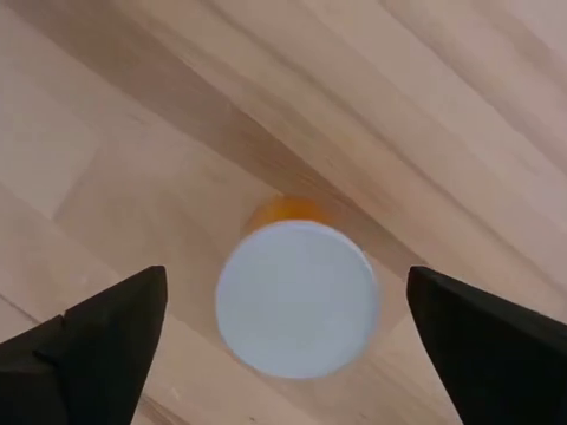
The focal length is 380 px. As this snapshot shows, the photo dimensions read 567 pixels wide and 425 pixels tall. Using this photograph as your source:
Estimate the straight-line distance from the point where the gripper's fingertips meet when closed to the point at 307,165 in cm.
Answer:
6.6

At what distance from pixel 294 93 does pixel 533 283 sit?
133mm

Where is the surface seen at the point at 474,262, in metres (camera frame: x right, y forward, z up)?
(0.083, 0.172, -0.022)

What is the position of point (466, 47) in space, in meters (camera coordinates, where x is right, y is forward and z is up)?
(0.071, 0.154, 0.064)

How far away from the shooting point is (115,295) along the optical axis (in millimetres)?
81

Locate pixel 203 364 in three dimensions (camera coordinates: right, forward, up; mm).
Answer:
(-38, 180, -73)

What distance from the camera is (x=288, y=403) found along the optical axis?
0.185m

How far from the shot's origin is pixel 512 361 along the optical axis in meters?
0.072

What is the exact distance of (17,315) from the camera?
0.174 metres

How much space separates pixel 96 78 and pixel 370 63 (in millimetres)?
112

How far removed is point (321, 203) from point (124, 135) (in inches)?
3.50

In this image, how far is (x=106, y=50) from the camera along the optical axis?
0.152 metres

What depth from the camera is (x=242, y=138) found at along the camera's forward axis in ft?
0.524

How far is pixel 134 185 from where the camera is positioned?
0.534 ft

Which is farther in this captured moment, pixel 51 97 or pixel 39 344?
pixel 51 97

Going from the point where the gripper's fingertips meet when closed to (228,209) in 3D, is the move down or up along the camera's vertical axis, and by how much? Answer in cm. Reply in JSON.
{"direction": "up", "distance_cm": 2.0}

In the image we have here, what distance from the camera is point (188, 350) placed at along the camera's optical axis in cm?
17.8

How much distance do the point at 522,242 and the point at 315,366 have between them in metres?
0.117

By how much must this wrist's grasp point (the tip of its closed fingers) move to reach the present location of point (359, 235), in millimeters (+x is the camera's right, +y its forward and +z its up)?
(30, 59, 9)

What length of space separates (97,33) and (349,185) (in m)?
0.121

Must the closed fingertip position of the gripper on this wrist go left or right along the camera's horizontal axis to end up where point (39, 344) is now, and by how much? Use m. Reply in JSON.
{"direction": "left", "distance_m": 0.042}

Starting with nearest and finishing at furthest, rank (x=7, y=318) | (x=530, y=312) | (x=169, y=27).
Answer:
(x=530, y=312), (x=169, y=27), (x=7, y=318)

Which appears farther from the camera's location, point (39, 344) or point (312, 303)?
point (312, 303)

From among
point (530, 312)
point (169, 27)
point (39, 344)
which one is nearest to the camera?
point (39, 344)

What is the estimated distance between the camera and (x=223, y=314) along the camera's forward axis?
0.105 meters
